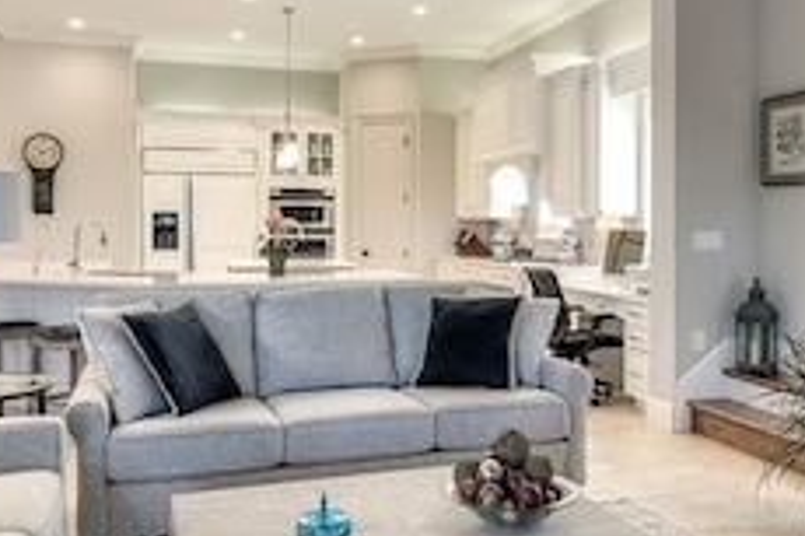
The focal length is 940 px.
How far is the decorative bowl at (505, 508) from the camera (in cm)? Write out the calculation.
Opposite edges: (448, 492), (581, 493)
Actual span ≈ 33.7 cm
Apparent span = √((581 − 448)² + (493 − 492)²) = 133 px
Depth = focal length × actual span ÷ apparent span = 940 × 33.7 ÷ 133 = 238.2 cm
